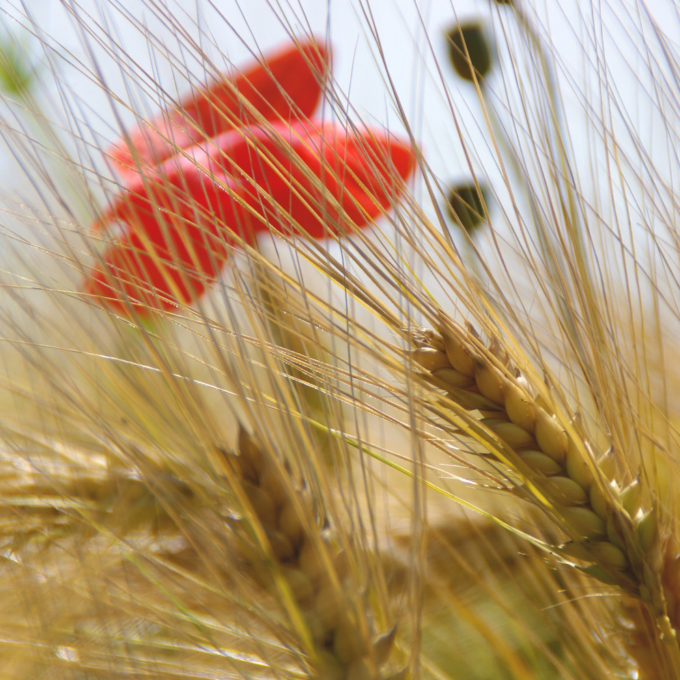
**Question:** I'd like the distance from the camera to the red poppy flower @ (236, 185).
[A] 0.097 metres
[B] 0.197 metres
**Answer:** B

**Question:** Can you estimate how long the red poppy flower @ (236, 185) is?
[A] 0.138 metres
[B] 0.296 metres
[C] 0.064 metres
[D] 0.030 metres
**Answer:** C

